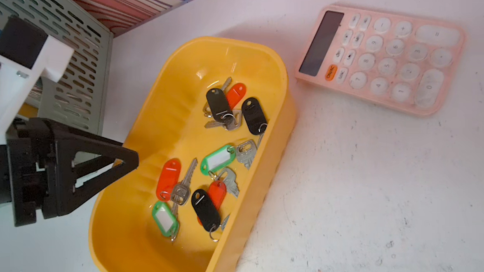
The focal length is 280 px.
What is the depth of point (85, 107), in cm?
42.7
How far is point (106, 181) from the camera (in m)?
0.28
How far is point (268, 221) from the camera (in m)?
0.28
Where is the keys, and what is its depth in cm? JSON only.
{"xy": [217, 158], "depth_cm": 33.1}
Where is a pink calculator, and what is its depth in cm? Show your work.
Pixel: (381, 62)
Endpoints: (313, 33), (453, 75)
Size in pixels = sqrt((453 - 313)^2 + (75 - 33)^2) = 146 px
Real size ≈ 13.9 cm
Depth = focal length * real size / size in pixels = 280 * 13.9 / 146 = 26.7 cm
